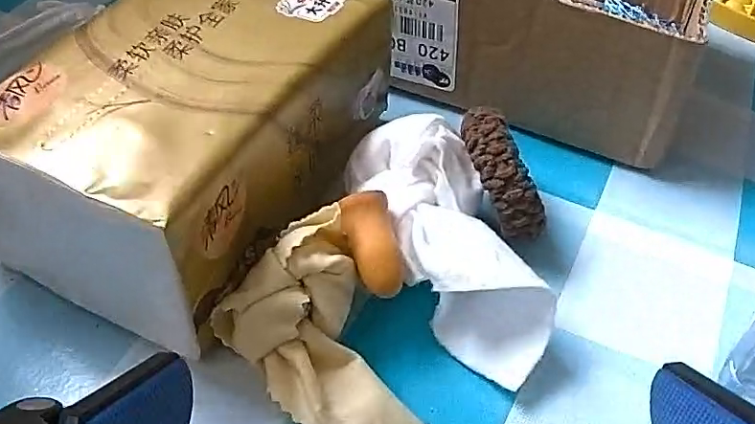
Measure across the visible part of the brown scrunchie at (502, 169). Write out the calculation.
Physical size: about 4.6 cm
Edge pixels: (476, 108), (530, 237)
Size in the image = sqrt((530 - 476)^2 + (237 - 108)^2) = 140 px
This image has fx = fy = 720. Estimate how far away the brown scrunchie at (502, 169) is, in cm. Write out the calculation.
Depth = focal length * physical size / size in the image = 720 * 4.6 / 140 = 23.7 cm
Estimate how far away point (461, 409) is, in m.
0.20
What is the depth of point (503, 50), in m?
0.27
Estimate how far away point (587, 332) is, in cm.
22.3
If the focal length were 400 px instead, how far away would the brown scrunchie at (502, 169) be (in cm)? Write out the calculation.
Depth = focal length * physical size / size in the image = 400 * 4.6 / 140 = 13.1 cm
